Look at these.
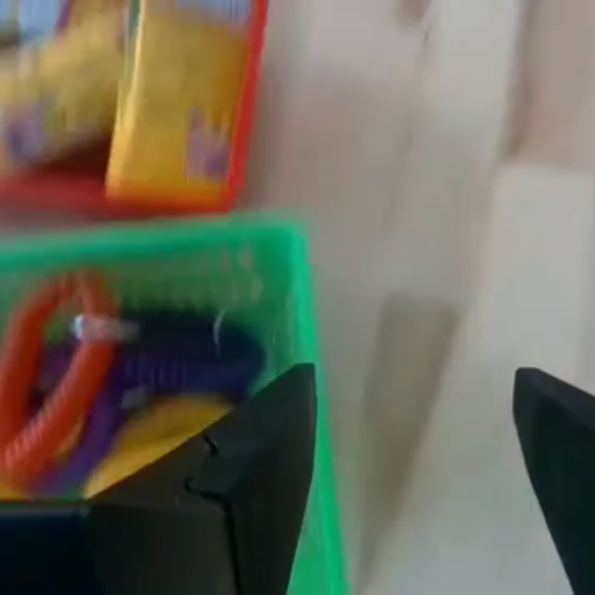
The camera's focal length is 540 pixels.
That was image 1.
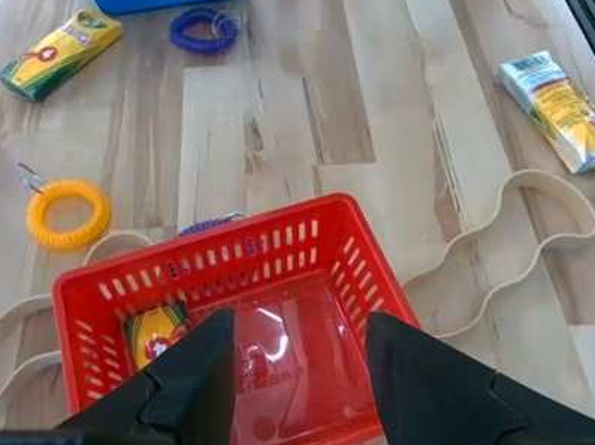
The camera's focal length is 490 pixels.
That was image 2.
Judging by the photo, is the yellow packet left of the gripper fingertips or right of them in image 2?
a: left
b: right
b: right

